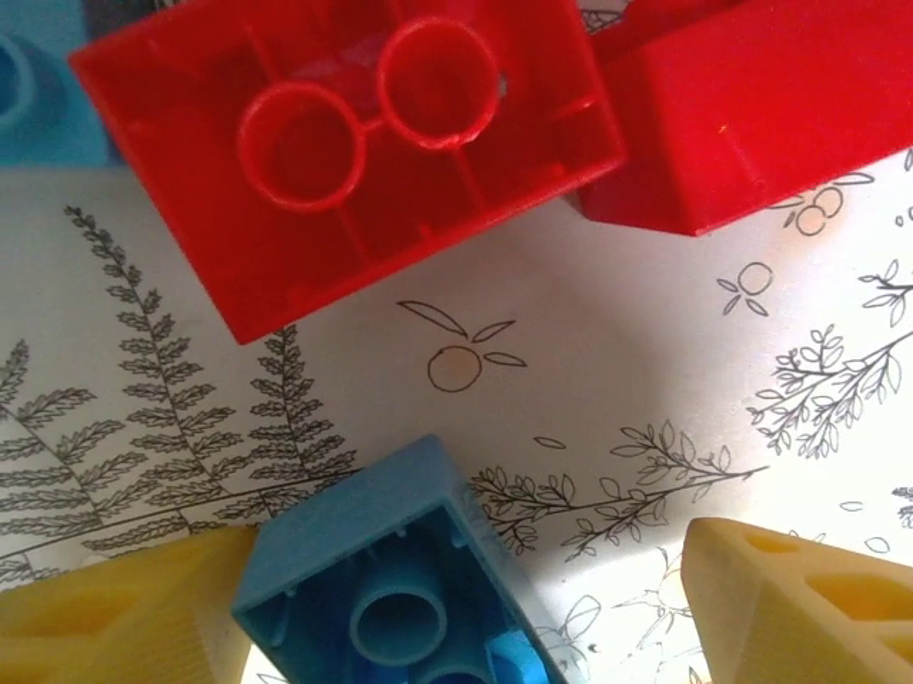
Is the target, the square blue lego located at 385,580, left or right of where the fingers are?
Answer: Left
